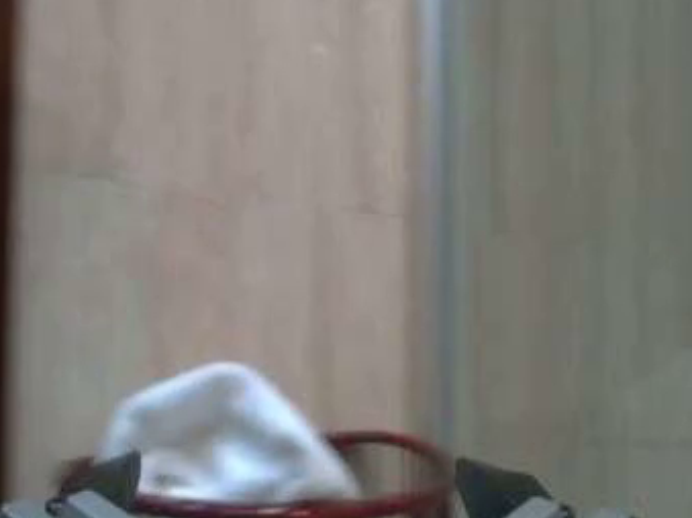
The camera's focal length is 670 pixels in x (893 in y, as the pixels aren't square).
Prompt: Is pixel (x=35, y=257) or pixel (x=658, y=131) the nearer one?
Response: pixel (x=35, y=257)

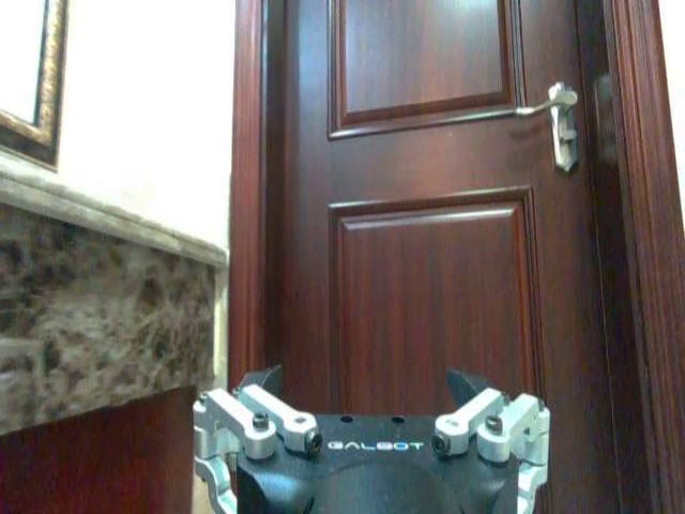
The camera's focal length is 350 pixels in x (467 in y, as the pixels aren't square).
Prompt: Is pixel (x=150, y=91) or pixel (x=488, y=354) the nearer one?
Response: pixel (x=488, y=354)

